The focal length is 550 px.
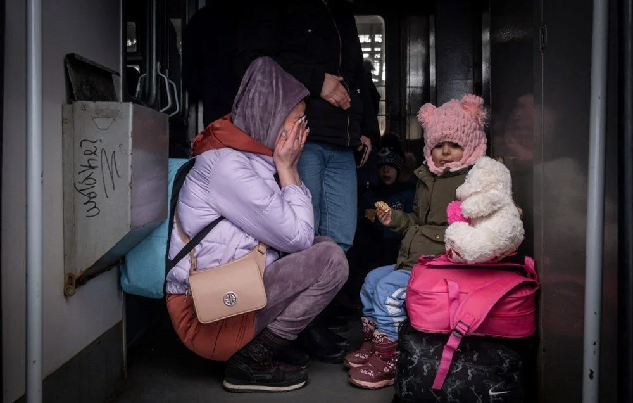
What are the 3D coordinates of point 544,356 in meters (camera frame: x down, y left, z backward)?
(0.58, -0.85, -2.04)

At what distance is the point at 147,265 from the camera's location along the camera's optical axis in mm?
2260

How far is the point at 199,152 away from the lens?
8.16ft

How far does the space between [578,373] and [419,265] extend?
0.68 m

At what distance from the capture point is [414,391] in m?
2.01

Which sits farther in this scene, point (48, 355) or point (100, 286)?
point (100, 286)

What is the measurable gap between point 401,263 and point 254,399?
0.90 metres

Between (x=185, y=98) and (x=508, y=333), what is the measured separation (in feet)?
8.60

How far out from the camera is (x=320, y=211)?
2867mm

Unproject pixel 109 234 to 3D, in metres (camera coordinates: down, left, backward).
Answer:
(0.12, 0.75, -1.97)

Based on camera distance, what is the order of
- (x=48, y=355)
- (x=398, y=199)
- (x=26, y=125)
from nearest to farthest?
(x=26, y=125), (x=48, y=355), (x=398, y=199)

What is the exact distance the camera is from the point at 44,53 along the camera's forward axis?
5.87 ft

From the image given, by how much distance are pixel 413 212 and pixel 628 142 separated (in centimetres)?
161

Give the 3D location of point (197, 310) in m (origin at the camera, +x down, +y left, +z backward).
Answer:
(0.42, 0.46, -2.09)

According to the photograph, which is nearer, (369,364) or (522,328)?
(522,328)

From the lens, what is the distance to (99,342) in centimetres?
220

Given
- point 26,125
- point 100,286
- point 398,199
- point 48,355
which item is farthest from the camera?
point 398,199

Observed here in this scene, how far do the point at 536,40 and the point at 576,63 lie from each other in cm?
36

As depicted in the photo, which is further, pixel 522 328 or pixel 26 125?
pixel 522 328

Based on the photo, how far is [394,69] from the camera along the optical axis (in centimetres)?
479

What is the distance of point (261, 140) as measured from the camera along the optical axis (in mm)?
2463

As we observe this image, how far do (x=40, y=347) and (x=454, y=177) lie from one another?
6.21 feet

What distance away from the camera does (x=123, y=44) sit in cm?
242
